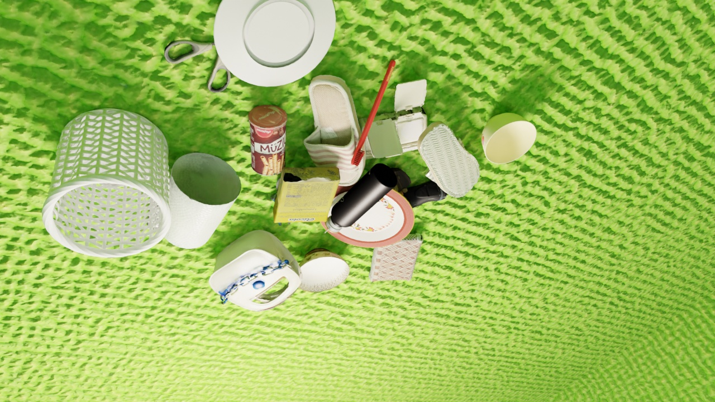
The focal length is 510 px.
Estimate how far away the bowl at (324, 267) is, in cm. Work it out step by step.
Opposite edges: (299, 269), (349, 269)
Actual span across the view ~ 12.8 cm
Apparent span = 349 - 299 = 50 px
Distance from the camera = focal length * actual span / apparent span = 510 * 12.8 / 50 = 130.6 cm
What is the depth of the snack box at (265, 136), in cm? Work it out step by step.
Opposite edges: (267, 105), (267, 175)
Actual span across the view ~ 13.5 cm
Apparent span = 175 - 105 = 70 px
Distance from the camera = focal length * actual span / apparent span = 510 * 13.5 / 70 = 98.4 cm
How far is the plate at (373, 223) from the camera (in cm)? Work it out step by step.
Opposite edges: (337, 239), (404, 197)
Actual span across the view ~ 18.7 cm
Apparent span = sqrt((404 - 337)**2 + (239 - 197)**2) = 79 px
Distance from the camera = focal length * actual span / apparent span = 510 * 18.7 / 79 = 120.7 cm
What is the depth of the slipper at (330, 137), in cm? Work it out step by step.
Opposite edges: (323, 75), (339, 186)
Actual span across the view ~ 22.2 cm
Apparent span = sqrt((339 - 323)**2 + (186 - 75)**2) = 112 px
Distance from the camera = focal length * actual span / apparent span = 510 * 22.2 / 112 = 101.1 cm
